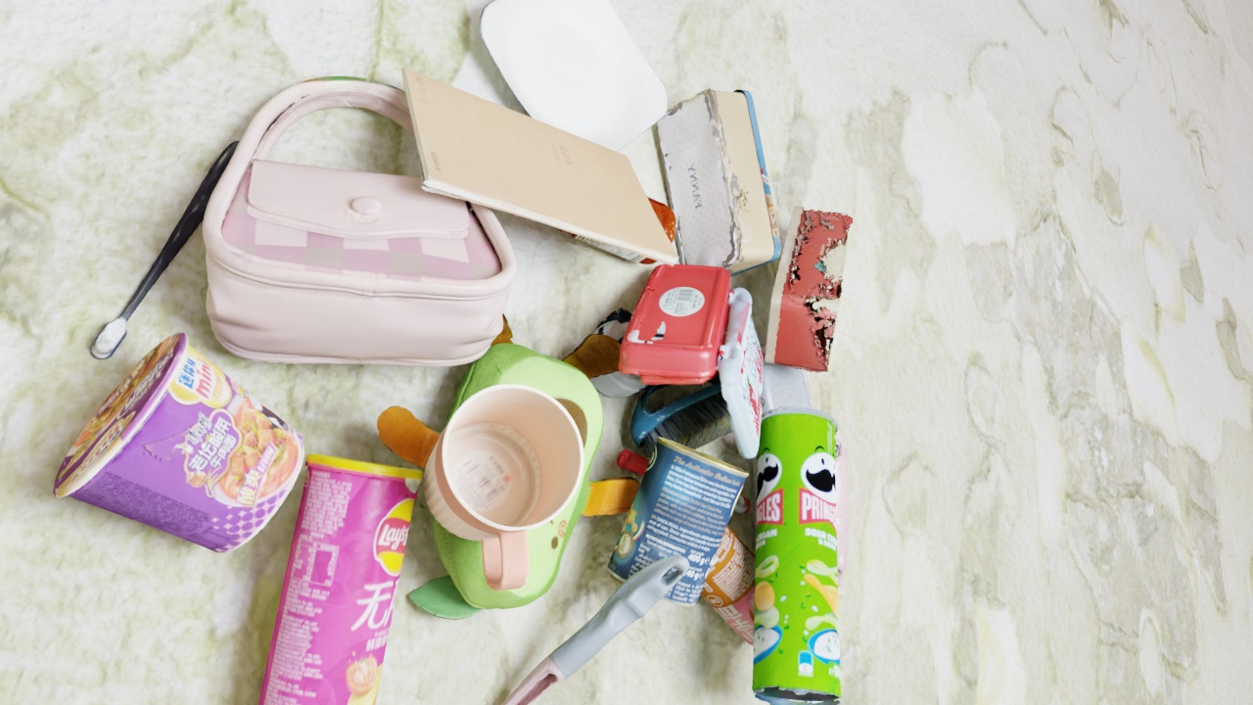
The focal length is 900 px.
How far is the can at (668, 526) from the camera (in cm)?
69.1
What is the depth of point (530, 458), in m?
0.62
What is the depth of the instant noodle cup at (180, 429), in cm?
52.9
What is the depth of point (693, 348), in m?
0.70
